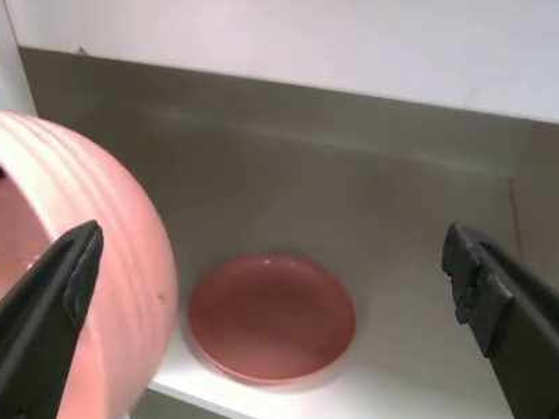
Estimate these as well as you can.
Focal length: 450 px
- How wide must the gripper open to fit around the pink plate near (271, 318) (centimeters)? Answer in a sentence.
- The span of the pink plate near (271, 318) from edge to edge is 16.0 centimeters.
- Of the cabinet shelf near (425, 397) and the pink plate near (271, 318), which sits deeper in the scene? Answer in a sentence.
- Measured from the camera, the farther of the cabinet shelf near (425, 397) and the pink plate near (271, 318) is the pink plate.
